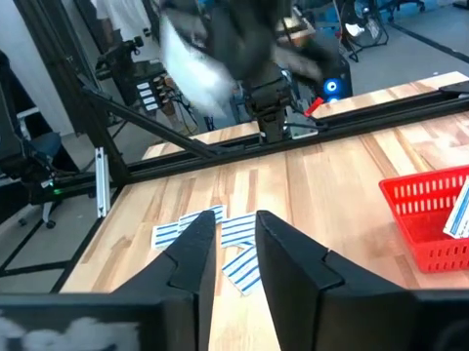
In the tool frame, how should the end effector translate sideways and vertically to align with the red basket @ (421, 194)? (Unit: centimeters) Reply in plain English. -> To line the gripper up with the red basket @ (421, 194) in its own frame, it should move 25 cm to the right and 11 cm down.
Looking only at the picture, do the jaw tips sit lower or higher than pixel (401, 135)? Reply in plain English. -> The jaw tips are lower in the picture.
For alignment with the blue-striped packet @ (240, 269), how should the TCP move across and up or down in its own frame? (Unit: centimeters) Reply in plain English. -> The sideways and vertical offset from the gripper's axis to the blue-striped packet @ (240, 269) is 3 cm to the right and 21 cm down.
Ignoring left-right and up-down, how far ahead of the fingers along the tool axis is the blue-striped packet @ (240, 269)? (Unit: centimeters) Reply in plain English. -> About 26 cm.
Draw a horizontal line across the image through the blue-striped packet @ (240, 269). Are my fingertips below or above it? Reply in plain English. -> The fingertips appear above the blue-striped packet @ (240, 269) in the image.
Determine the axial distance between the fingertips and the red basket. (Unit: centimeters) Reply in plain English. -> Approximately 26 cm.
